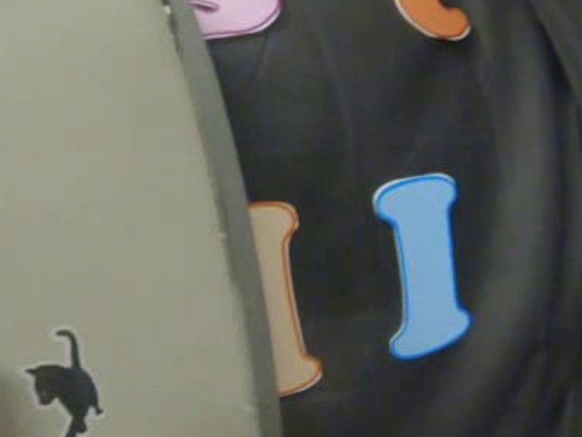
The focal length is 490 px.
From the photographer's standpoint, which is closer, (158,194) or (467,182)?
(158,194)

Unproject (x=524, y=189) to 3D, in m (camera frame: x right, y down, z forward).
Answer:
(0.474, -0.074, 0.883)

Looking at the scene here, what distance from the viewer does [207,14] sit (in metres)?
0.747

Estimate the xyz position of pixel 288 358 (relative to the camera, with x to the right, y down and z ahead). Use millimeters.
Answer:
(5, 254, 759)

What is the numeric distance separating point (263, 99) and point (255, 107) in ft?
0.066

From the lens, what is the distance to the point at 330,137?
79.1cm

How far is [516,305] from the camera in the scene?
2.842 ft

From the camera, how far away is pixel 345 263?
79.0 cm

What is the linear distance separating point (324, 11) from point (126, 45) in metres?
0.625

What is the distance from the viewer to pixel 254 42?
2.511ft

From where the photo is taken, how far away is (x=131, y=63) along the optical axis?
0.285 metres

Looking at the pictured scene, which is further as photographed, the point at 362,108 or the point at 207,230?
the point at 362,108

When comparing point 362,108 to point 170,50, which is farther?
point 362,108

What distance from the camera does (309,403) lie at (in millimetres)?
765

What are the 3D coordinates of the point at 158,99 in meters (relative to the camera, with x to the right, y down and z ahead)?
(-0.083, -0.090, 0.301)

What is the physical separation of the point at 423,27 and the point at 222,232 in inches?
29.70

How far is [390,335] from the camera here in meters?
0.808

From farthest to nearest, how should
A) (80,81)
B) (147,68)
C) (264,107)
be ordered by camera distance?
(264,107) > (147,68) > (80,81)

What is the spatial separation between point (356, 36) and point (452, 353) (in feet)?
2.137

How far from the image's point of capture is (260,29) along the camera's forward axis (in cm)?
77.0

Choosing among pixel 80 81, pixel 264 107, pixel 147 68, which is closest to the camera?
pixel 80 81

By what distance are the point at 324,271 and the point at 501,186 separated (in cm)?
40.8

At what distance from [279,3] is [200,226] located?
2.117 ft
